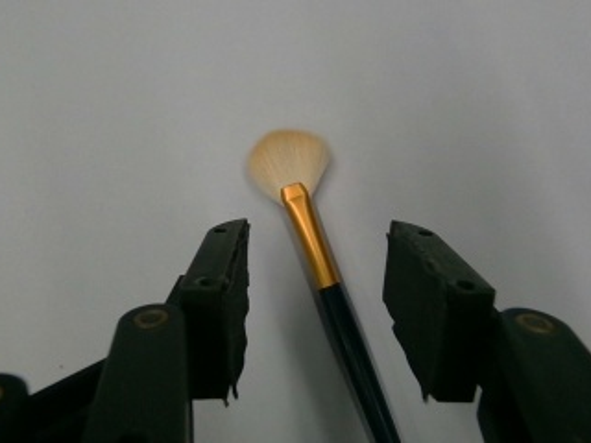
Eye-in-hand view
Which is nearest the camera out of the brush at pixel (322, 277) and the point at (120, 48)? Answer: the brush at pixel (322, 277)
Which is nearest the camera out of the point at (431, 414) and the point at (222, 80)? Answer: the point at (431, 414)
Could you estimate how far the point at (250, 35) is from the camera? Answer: 149 mm
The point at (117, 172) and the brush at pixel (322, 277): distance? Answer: 80 mm
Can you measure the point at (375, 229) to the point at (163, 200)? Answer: 73 mm
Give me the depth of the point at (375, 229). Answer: 136 mm
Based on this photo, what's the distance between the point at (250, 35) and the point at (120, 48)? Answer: 49 mm
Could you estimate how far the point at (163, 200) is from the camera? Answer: 137 mm
